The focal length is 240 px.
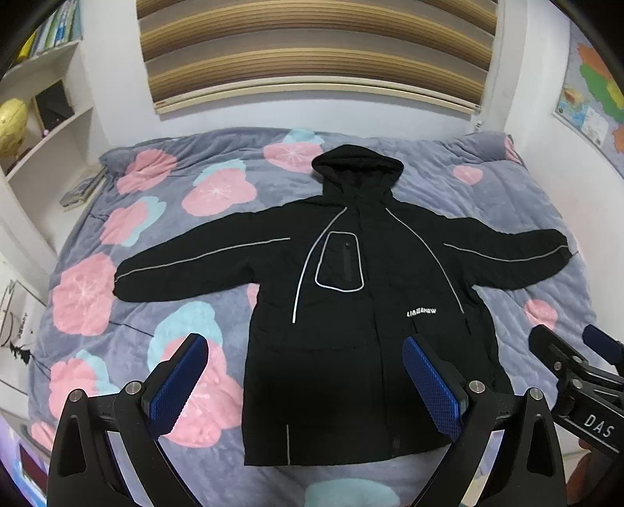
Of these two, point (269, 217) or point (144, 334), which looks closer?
point (144, 334)

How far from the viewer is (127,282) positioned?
0.474 m

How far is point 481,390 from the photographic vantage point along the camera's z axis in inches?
2.46

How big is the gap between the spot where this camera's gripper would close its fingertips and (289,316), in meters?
0.323

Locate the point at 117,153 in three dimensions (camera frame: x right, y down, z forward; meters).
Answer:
(-0.811, -0.483, 0.713)

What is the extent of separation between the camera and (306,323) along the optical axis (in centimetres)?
43.8

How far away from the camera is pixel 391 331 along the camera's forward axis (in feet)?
1.397

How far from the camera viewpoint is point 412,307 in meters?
0.454

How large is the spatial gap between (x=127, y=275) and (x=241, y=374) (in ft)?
1.267

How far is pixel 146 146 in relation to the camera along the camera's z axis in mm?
747

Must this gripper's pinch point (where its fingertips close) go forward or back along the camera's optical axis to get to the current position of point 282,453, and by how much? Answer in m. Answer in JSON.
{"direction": "forward", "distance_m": 0.156}

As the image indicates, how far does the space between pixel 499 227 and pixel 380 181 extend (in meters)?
0.416

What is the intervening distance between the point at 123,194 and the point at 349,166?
0.834m

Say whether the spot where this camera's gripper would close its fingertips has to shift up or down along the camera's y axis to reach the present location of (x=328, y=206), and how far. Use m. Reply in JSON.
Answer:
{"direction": "up", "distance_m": 0.193}

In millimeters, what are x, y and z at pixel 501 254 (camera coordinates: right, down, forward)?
(542, -35, 511)

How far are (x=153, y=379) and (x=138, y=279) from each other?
535mm

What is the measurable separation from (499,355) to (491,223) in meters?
0.427

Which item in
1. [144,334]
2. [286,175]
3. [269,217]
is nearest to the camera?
[144,334]

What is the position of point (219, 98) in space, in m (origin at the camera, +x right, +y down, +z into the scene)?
(-0.311, -0.597, 0.666)

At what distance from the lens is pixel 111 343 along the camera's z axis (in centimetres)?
40.2

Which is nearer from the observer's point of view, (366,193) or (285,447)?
(285,447)

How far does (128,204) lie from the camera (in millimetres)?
669

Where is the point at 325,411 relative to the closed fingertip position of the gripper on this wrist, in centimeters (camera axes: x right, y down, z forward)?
(3.0, 19.9, 20.9)

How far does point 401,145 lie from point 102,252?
111.2cm

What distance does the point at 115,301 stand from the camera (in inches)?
18.07

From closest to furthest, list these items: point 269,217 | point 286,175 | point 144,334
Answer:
point 144,334 → point 269,217 → point 286,175

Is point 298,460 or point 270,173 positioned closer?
point 298,460
